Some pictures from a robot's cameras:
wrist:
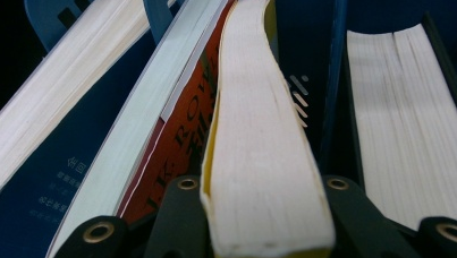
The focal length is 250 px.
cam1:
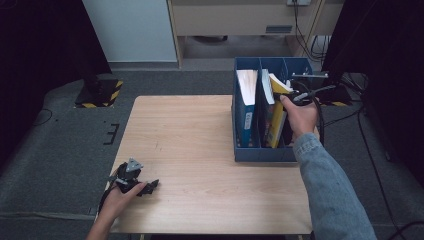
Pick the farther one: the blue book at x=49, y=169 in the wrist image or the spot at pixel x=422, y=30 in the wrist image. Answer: spot at pixel x=422, y=30 in the wrist image
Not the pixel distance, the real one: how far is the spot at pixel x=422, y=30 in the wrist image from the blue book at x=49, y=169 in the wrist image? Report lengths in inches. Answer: 7.6
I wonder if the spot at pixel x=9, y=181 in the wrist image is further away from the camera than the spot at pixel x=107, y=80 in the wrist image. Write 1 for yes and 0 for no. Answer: 0
